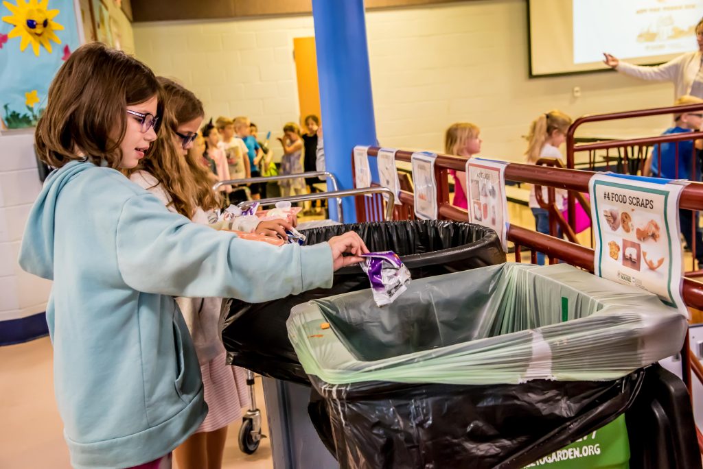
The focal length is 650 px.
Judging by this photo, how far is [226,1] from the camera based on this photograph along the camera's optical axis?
8.75 metres

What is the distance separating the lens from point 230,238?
1.14m

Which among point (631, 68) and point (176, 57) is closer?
point (631, 68)

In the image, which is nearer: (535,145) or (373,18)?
(535,145)

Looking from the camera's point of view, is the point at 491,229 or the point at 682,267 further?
the point at 491,229

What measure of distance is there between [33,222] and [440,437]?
902 millimetres

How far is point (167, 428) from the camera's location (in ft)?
4.22

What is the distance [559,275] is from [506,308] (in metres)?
0.14

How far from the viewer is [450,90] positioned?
9406 mm

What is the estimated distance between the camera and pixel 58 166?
1278mm

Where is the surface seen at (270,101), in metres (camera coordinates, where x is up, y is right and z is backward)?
(1.84, -1.13, -9.07)

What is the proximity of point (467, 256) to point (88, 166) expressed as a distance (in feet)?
2.51

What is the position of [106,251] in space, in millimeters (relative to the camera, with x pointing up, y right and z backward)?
(-30, -443, -1181)

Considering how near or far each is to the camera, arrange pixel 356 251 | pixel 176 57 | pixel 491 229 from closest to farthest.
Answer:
1. pixel 356 251
2. pixel 491 229
3. pixel 176 57

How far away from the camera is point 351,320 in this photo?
3.98 ft

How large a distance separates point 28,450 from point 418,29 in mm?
7753

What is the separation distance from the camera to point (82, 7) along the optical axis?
14.8 ft

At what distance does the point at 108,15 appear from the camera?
5977mm

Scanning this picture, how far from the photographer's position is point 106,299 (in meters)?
1.21

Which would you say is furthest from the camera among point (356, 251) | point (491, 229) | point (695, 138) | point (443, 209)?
point (695, 138)

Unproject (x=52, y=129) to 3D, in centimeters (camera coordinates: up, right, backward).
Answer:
(20, -57, -124)

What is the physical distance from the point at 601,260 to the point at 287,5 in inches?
328

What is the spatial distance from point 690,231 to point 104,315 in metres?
4.19
